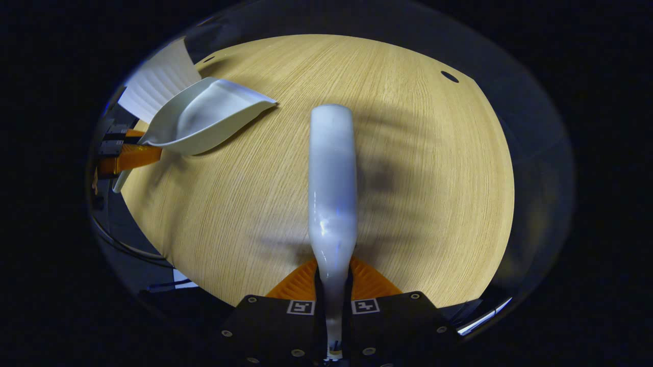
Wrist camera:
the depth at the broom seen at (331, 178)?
11.9 cm.
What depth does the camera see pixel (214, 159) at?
16.8 cm.
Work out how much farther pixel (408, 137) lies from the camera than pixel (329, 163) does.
5.0 cm.
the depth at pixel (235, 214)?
15.3 cm.
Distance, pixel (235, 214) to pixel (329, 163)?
11.8 cm.
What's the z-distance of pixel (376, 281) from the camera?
9.2 cm.
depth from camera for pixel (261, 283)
13.7 cm.
